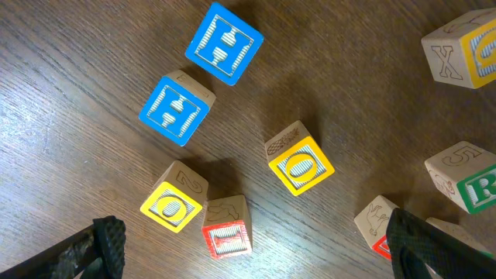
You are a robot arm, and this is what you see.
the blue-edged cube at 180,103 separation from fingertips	3.0 in.
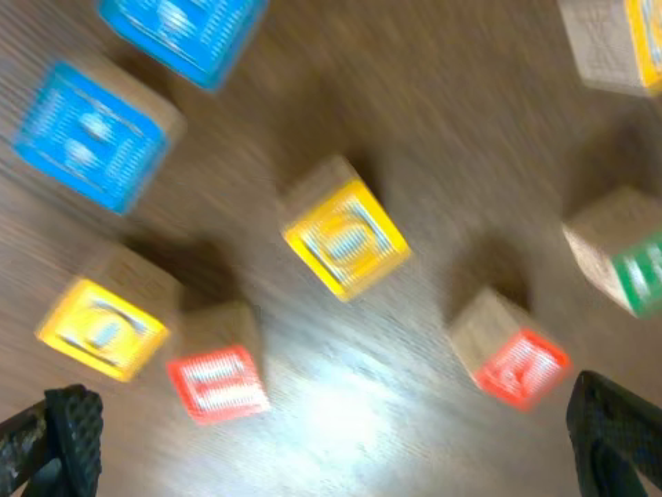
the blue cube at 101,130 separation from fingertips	3.6 in.
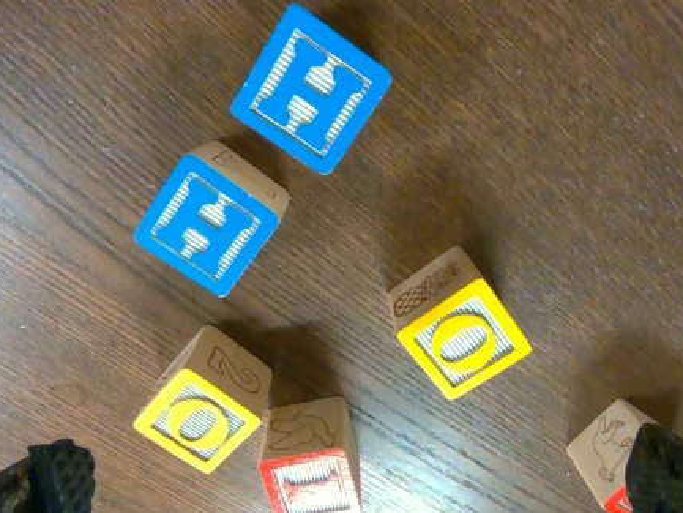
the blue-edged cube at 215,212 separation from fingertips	3.0 in.
